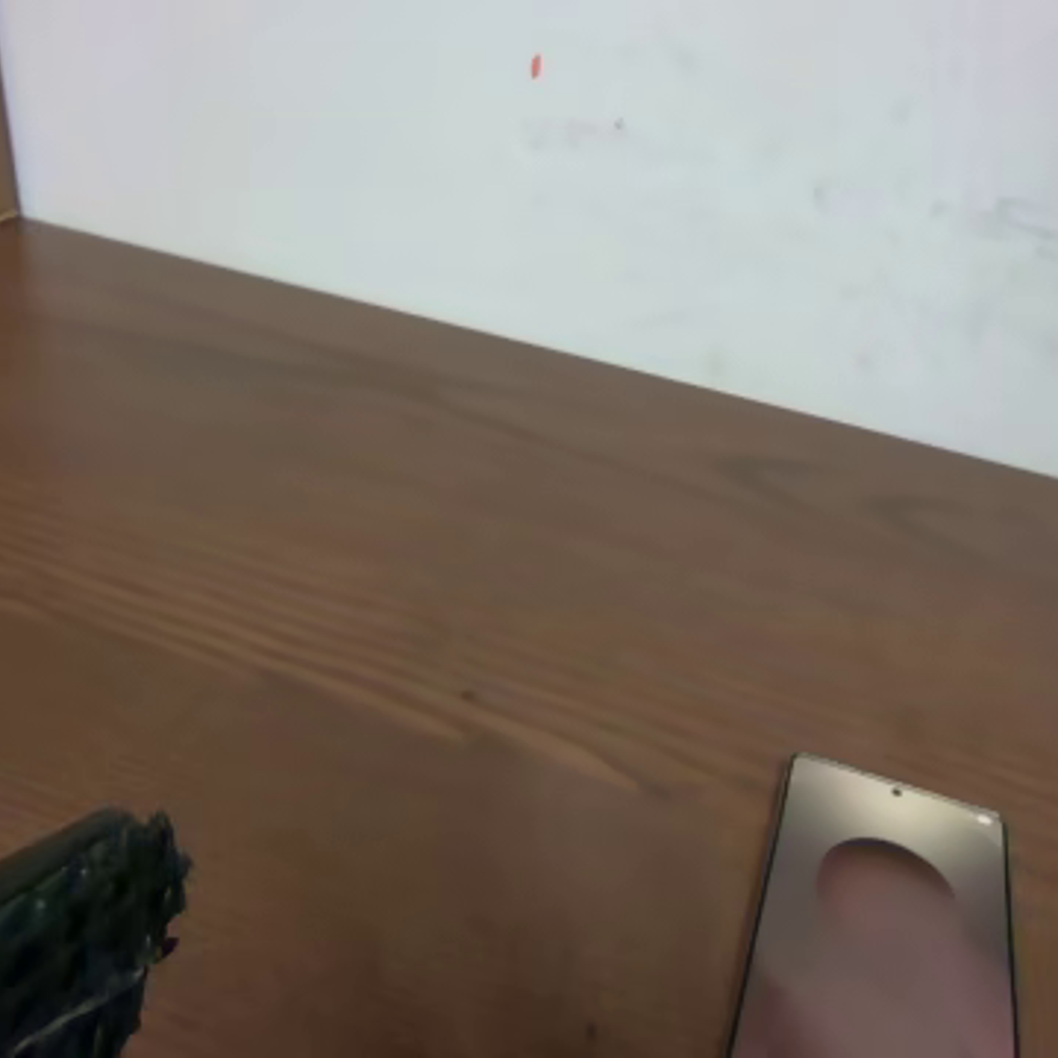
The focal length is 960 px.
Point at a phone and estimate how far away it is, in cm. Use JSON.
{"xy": [877, 965], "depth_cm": 27.9}
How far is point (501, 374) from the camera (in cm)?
57.7
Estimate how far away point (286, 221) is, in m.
0.611
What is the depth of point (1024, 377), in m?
0.575
